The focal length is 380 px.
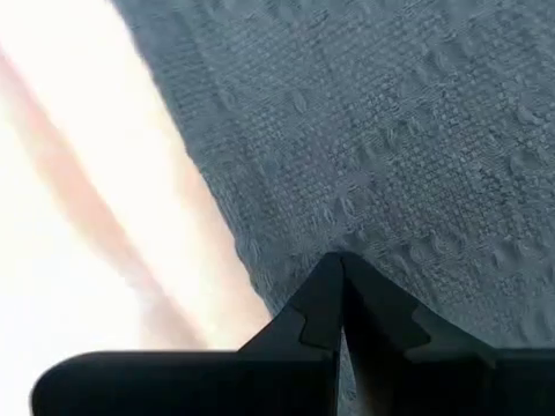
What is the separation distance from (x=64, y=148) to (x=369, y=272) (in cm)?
9.8

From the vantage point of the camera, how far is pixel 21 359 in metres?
0.145

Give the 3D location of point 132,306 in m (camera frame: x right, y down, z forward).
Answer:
(-0.047, 0.032, 0.126)

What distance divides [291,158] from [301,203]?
0.041 ft

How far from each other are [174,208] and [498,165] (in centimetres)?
8.9

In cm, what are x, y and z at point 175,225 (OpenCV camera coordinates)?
(-3.0, 0.5, 11.4)

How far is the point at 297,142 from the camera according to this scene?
100 millimetres

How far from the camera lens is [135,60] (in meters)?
0.106

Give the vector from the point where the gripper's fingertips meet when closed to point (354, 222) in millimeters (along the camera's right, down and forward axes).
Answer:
(1, -15, -7)

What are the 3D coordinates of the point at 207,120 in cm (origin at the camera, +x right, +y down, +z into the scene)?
(-1.9, -2.4, 10.4)

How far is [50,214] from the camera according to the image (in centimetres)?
12.6

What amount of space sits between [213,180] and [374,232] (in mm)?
47

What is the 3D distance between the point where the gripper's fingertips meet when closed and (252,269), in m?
0.027

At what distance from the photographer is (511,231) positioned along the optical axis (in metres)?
0.090

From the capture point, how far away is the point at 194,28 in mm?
100

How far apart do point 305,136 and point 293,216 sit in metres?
0.022

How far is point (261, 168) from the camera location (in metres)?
0.103

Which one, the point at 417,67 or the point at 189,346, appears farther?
the point at 189,346

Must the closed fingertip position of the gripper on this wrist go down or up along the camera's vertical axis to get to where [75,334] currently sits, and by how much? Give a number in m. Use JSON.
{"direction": "down", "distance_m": 0.025}

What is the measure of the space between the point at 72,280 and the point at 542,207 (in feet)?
0.465

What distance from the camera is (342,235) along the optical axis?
4.01 inches

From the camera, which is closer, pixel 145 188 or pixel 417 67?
pixel 417 67

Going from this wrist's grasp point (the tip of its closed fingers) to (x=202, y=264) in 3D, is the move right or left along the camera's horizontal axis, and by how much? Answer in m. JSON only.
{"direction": "left", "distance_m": 0.042}

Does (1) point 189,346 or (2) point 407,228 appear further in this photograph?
(1) point 189,346

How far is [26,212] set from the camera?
5.06 inches
